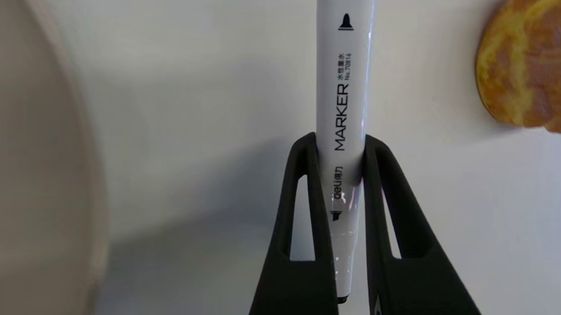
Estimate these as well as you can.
**Question:** What's the range from the camera to the marker near [345, 69]?
**Answer:** 3.8 in

**Question:** Along the optical axis, what's the offset from pixel [223, 118] to pixel [382, 34]?
**Answer:** 0.9 in

**Question:** Is pixel [188, 311] less than 4 in from the camera?
**Answer:** no

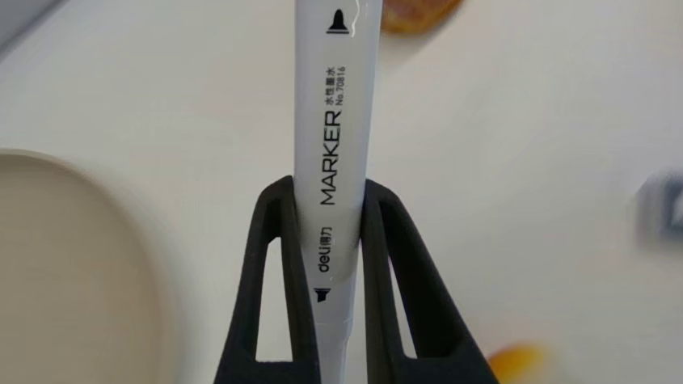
**Question:** What's the range from the camera to pixel [268, 357]?
**Answer:** 11.2 in

**Question:** Is the marker near [337, 85] less than 6 in from the camera?
**Answer:** yes

